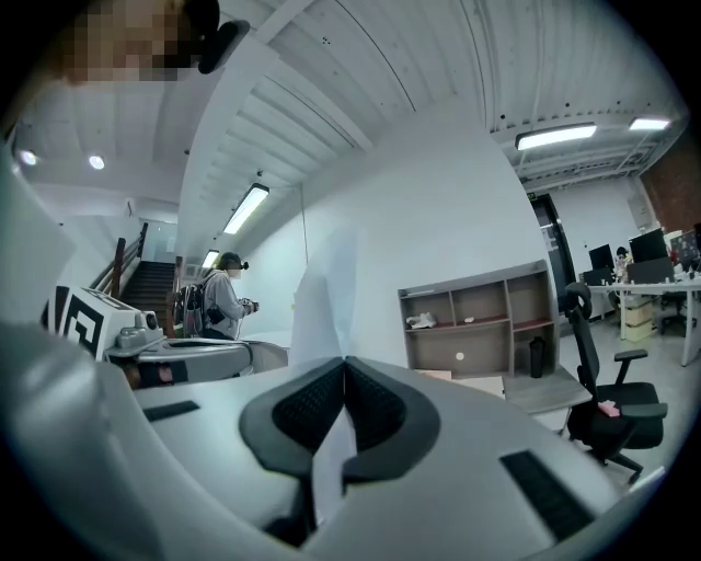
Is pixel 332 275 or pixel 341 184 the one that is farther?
pixel 341 184

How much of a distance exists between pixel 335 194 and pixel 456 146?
1.190m

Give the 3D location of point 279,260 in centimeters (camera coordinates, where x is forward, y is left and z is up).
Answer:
(221.3, 96.4, 26.0)

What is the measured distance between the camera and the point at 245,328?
298.2 centimetres

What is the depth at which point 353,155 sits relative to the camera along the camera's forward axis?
1516 mm

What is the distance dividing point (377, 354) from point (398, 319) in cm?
35.5

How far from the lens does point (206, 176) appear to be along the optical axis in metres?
1.462

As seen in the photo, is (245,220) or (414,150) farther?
(245,220)

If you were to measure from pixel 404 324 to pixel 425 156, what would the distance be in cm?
130.1

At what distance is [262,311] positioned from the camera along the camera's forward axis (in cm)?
249.6

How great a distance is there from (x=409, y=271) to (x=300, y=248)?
51.87 inches

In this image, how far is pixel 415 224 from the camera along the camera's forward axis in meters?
1.132

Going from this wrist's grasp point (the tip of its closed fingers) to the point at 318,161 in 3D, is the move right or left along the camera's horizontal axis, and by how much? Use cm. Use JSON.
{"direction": "left", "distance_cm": 35.8}

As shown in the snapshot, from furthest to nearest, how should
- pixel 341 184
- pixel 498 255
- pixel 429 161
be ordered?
pixel 341 184, pixel 429 161, pixel 498 255

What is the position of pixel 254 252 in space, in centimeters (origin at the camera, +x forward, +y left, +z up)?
(278.6, 172.5, 48.2)

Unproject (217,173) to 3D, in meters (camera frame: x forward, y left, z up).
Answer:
(1.486, 1.583, 1.269)

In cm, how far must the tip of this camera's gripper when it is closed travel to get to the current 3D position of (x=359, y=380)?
2.4

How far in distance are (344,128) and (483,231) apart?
4.472 feet

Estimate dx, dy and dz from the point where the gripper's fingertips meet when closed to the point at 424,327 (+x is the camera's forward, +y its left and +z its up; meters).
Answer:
(0.844, -0.474, -0.245)

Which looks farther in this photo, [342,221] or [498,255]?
[342,221]

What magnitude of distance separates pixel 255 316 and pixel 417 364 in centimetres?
266.4

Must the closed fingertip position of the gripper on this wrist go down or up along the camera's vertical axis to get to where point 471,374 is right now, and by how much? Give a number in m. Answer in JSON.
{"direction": "down", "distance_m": 0.545}

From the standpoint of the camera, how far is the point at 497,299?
791 mm

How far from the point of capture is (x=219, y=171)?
1.469 meters

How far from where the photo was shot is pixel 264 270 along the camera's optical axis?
2487mm

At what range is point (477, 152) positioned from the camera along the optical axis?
838mm

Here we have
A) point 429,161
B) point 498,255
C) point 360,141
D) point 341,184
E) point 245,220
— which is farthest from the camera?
point 245,220
